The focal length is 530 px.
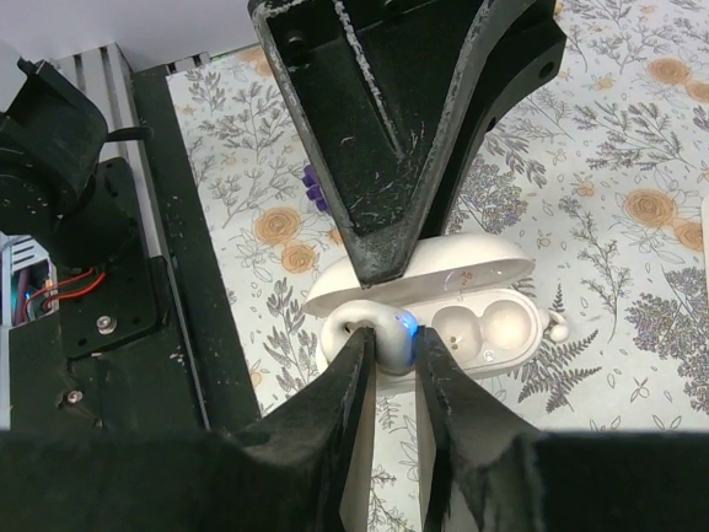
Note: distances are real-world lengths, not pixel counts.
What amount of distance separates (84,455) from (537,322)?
13.3 centimetres

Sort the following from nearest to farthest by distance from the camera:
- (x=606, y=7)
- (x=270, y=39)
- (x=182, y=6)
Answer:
(x=270, y=39) → (x=606, y=7) → (x=182, y=6)

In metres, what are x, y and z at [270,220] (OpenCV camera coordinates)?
(-0.069, -0.038, 0.454)

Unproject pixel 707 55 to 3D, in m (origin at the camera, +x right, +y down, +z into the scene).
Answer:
(0.350, -0.209, 0.500)

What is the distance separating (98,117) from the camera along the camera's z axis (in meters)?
0.38

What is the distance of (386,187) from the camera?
5.62 inches

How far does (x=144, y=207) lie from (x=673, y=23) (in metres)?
0.56

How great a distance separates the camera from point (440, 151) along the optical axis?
5.58 inches

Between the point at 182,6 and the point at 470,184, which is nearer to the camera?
the point at 470,184

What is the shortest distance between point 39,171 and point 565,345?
355 mm

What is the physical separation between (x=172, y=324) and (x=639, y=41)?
0.52m

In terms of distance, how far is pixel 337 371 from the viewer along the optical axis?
0.357ft

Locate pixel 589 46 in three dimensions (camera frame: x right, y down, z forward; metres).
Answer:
(0.242, -0.227, 0.532)

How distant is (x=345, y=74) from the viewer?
154mm

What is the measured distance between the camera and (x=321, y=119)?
151 millimetres

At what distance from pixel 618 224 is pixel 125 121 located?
1.557 ft

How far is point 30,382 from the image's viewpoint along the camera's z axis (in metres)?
0.39

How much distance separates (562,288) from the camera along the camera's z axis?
1.241 ft

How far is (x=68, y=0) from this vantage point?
23.56 inches

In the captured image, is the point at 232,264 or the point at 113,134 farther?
the point at 113,134

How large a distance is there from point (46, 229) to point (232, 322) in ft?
0.45

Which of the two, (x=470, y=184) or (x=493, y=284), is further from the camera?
(x=470, y=184)

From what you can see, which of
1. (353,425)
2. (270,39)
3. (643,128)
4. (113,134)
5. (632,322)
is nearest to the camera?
(353,425)
